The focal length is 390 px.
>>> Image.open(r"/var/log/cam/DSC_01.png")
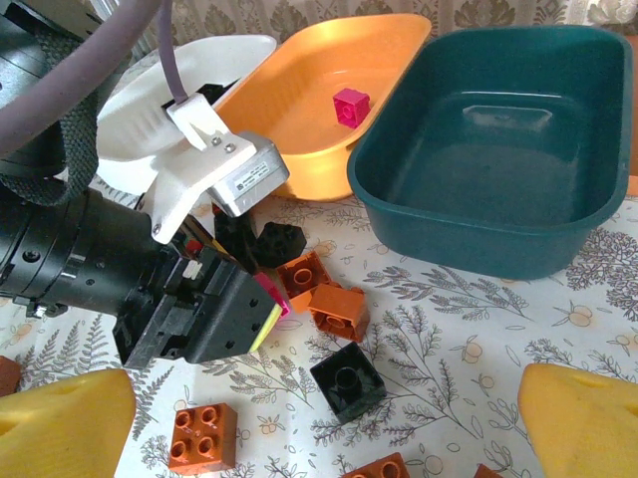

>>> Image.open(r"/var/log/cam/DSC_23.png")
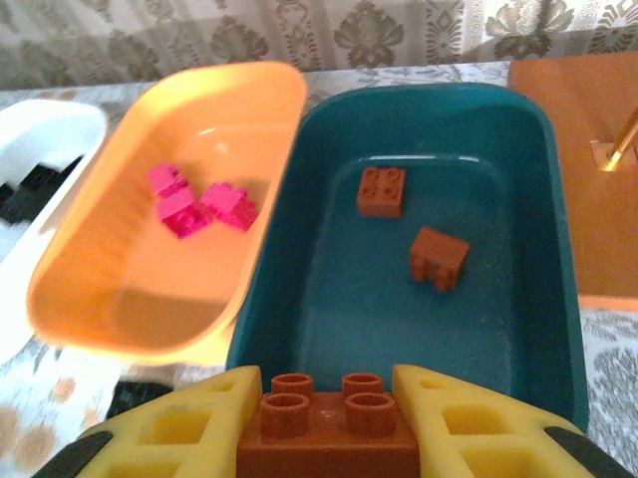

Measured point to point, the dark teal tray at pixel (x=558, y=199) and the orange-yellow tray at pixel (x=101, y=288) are 13 inches apart.
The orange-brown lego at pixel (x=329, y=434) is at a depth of 3 inches.
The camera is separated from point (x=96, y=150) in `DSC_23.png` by 12 inches.
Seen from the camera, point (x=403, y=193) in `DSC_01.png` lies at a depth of 13 inches.
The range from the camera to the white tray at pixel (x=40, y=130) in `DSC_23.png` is 16 inches.
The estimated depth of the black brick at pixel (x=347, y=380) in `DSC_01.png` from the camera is 9 inches.
